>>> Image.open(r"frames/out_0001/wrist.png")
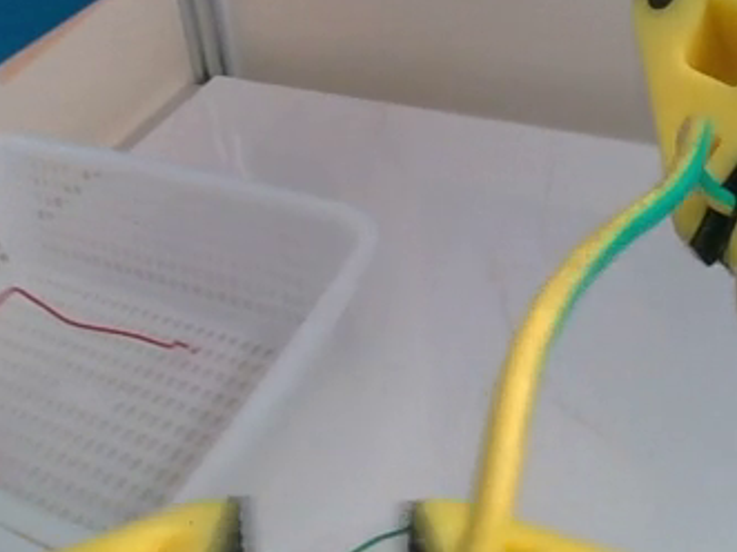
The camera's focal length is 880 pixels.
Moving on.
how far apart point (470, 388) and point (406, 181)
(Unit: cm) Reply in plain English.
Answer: Around 23.2 cm.
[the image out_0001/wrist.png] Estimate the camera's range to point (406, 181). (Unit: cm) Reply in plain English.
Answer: Roughly 73.6 cm.
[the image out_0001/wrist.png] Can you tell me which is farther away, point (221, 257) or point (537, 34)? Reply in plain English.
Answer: Point (537, 34) is the farther one.
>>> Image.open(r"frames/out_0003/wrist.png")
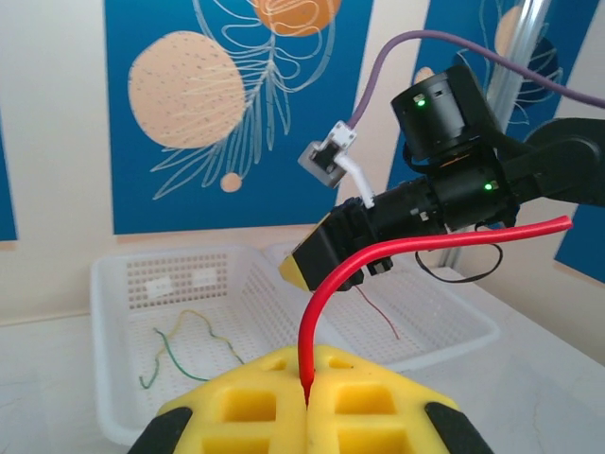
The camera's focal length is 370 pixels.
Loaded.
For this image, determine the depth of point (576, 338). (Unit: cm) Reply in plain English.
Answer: 75.0 cm from the camera.
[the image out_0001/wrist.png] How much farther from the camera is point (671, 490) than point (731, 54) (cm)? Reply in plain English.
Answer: Just about 36.4 cm.
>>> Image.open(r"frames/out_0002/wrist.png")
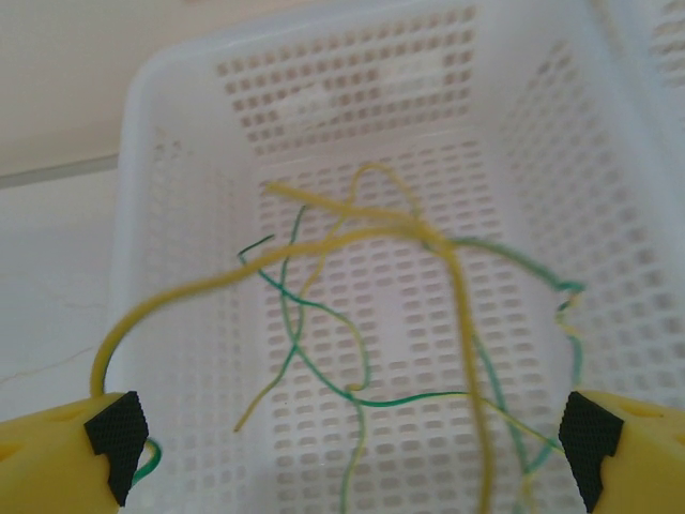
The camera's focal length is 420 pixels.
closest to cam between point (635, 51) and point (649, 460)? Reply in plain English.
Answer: point (649, 460)
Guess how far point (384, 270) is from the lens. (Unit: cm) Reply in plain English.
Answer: About 29.0 cm from the camera.
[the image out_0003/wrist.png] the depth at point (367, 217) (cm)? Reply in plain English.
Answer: I'd say 31.0 cm.
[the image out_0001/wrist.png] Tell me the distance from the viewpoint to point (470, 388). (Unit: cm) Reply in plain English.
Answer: It's roughly 56.1 cm from the lens.
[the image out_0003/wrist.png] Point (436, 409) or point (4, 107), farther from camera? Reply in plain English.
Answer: Point (4, 107) is the more distant one.
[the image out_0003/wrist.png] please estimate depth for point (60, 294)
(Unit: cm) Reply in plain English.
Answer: Somewhere near 58.7 cm.
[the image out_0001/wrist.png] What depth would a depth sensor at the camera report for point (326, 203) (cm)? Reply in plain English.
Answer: The depth is 54.6 cm.
